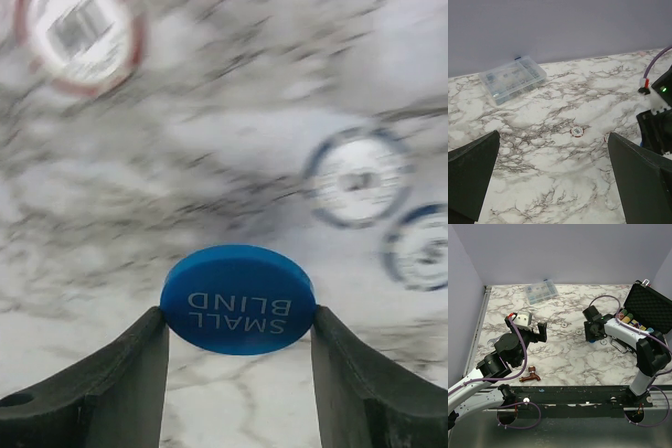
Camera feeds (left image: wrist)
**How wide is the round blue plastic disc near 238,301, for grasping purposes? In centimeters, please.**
4.8

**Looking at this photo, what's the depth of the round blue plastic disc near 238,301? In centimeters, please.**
13.5

